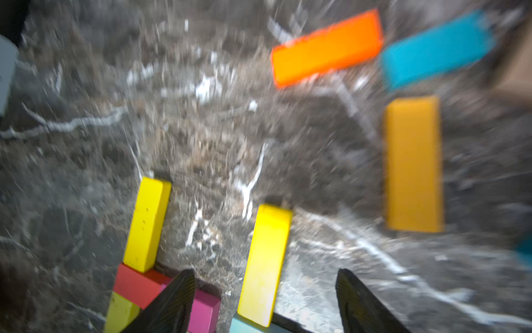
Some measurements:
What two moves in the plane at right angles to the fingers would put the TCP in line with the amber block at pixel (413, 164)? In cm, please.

10.9 right / 3.0 up

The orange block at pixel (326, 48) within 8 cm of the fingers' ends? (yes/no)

No

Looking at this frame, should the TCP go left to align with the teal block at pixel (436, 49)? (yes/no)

No

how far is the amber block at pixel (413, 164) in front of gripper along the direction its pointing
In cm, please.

6.3

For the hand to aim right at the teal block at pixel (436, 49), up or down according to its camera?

up

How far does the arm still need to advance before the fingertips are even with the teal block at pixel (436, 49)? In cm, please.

10.1

